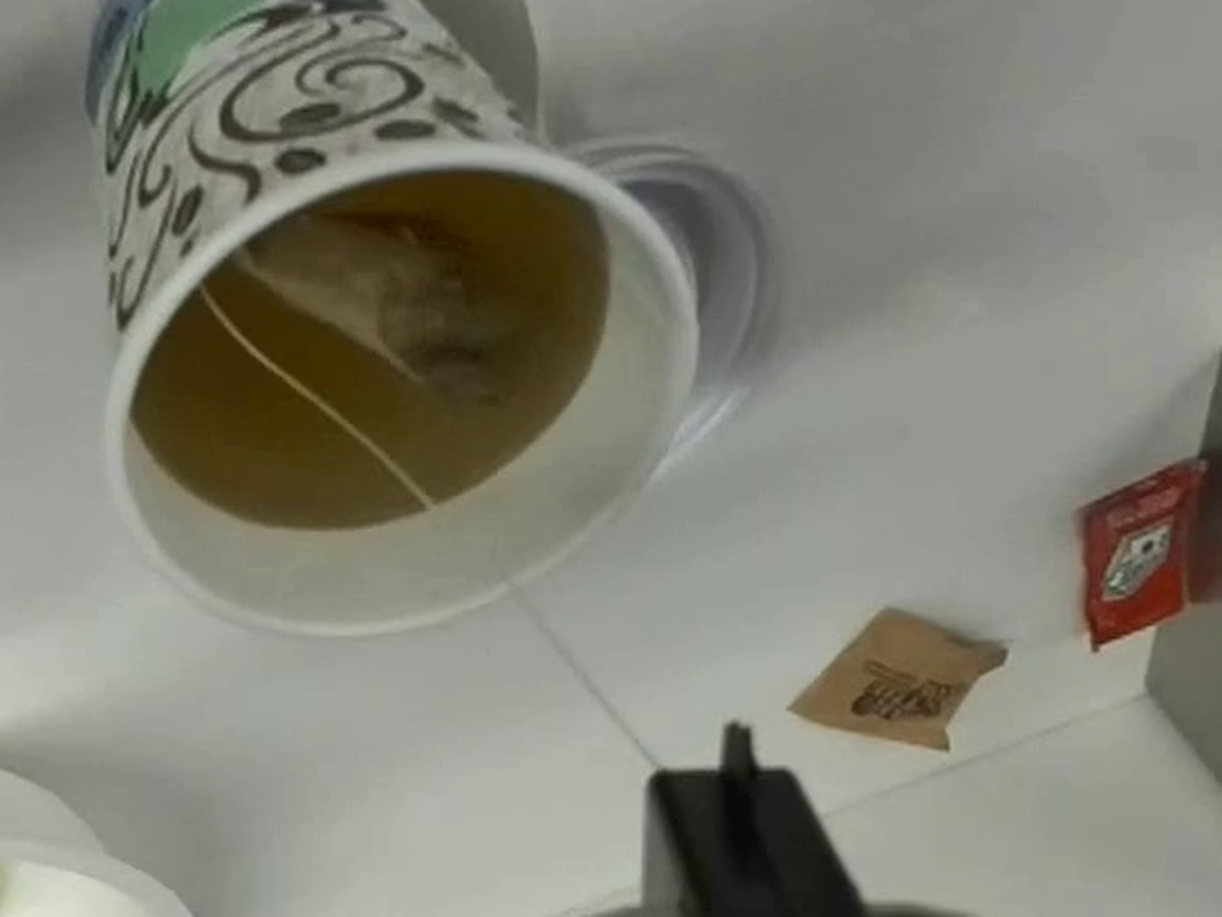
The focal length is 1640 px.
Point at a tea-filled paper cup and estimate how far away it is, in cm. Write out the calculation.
Location: (400, 294)
Edge pixels: (88, 99), (574, 543)
Span in pixels = √((574 - 88)² + (543 - 99)²) = 658 px
Physical span ≈ 10.7 cm
Distance from the camera = focal length × physical span / span in pixels = 1640 × 10.7 / 658 = 26.7 cm
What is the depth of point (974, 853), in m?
0.576
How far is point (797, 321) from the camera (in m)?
0.407
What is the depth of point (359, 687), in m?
0.460
